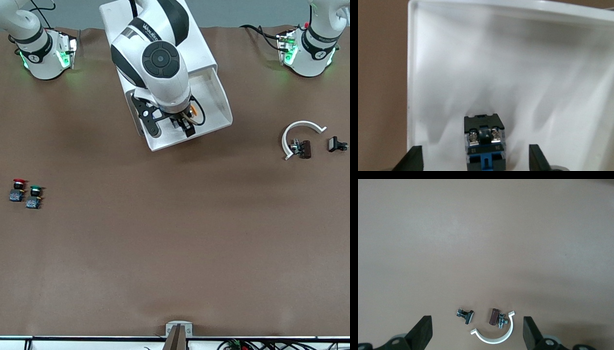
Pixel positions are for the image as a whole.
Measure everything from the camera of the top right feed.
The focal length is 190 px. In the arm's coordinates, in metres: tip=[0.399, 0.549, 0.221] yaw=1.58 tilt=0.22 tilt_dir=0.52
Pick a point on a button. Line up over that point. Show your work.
Button: pixel (484, 151)
Spot straight below the gripper: (475, 149)
Offset right in the picture ≈ 0.005 m
Offset up in the picture ≈ 0.015 m
Picture right, in the arm's axes = (cos(yaw), sin(yaw)) = (cos(1.58), sin(1.58)) = (-0.009, 1.000)
Picture up, in the arm's axes = (-sin(yaw), cos(yaw)) = (-1.000, -0.009)
Move = offset right · picture right + offset up · picture up = 0.005 · (-0.009, 1.000) + 0.015 · (-1.000, -0.009) = (-0.015, 0.005) m
Goal = tip + move = (0.399, 0.549) + (-0.015, 0.005) = (0.384, 0.554) m
Distance to move = √((-0.015)² + 0.005²) = 0.016 m
Lined up already (within 0.02 m)? 0.016 < 0.02, so yes
